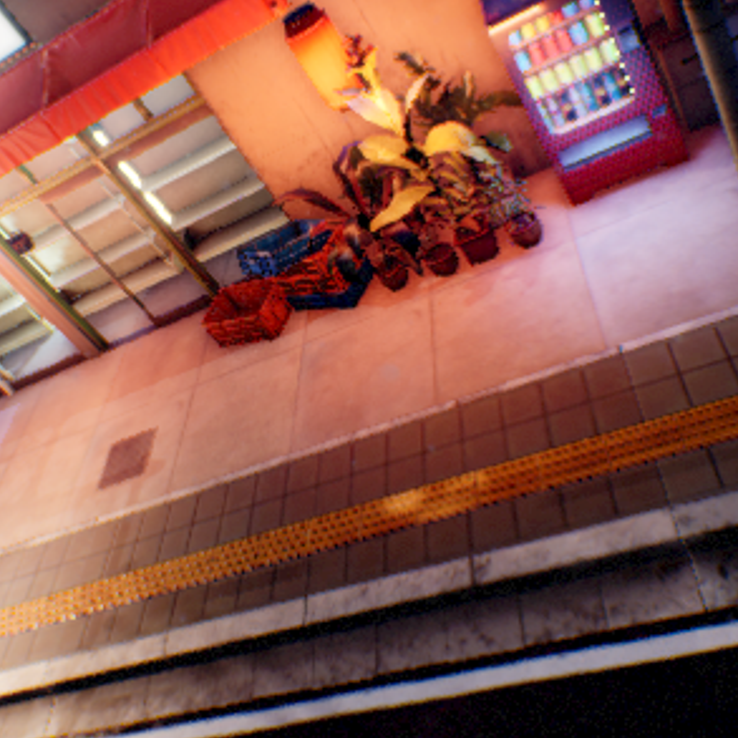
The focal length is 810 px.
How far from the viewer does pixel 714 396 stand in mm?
5889

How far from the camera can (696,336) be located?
20.6 feet

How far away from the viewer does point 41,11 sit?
7702mm

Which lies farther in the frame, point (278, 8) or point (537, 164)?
point (537, 164)

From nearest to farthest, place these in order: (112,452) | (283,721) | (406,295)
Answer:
1. (283,721)
2. (406,295)
3. (112,452)

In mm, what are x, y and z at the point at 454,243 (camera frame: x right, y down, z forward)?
(814, -1284, 7975)

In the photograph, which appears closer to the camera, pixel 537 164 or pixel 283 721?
pixel 283 721

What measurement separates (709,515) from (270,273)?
4584 mm

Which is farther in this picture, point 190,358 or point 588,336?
point 190,358

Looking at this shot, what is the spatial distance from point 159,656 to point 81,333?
5.27 m

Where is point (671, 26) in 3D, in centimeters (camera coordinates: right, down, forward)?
(269, -311, 720)

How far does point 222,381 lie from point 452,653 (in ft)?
14.1

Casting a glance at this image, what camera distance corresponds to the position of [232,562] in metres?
7.13

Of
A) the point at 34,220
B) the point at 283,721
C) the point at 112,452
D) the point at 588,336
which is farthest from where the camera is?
the point at 34,220

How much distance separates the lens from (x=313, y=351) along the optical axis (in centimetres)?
858

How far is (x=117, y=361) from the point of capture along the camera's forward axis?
10658mm

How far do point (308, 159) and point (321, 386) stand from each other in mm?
2510

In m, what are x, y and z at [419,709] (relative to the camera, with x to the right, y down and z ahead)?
(0.30, 2.22, 5.72)

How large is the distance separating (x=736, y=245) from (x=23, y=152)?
21.3ft

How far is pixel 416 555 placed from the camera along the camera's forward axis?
625 cm

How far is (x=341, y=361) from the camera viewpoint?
8233mm

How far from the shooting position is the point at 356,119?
27.1ft

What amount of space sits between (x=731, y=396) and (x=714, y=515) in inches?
36.2
